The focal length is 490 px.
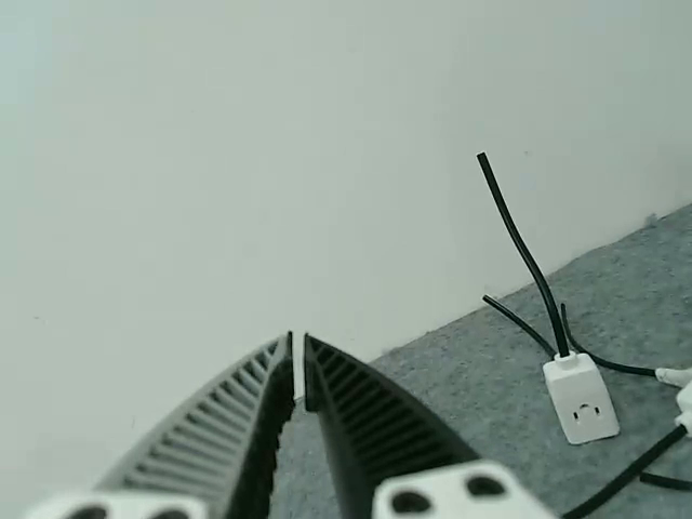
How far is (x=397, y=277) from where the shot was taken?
49.1 cm

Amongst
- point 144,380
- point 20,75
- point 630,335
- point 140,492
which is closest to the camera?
point 140,492

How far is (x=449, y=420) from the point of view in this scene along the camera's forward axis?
0.363 metres

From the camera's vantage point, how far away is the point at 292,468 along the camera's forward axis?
15.25 inches

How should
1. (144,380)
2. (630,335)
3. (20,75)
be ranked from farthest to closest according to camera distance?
(144,380), (20,75), (630,335)

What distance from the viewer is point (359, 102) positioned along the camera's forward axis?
0.453 metres

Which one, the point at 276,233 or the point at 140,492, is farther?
the point at 276,233

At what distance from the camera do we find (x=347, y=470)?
0.275ft

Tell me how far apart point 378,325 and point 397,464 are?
0.414m

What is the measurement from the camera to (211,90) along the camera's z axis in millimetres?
429

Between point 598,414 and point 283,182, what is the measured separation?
1.022ft

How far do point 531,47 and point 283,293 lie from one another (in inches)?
13.25

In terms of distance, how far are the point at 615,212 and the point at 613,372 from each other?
0.797ft

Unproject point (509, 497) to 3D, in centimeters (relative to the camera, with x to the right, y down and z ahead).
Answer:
(2.4, 3.4, 7.1)

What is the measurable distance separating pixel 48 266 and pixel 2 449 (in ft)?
0.587

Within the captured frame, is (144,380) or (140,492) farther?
(144,380)

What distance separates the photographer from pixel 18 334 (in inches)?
17.14

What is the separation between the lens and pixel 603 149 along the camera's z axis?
50.4 cm

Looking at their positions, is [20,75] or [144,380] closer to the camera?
[20,75]

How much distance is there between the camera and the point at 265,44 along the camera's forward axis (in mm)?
430

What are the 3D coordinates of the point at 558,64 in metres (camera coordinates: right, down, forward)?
(0.210, -0.191, 0.478)

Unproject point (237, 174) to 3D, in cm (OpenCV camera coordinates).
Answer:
(-9.7, -7.8, 44.6)

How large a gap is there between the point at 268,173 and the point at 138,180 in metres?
0.113
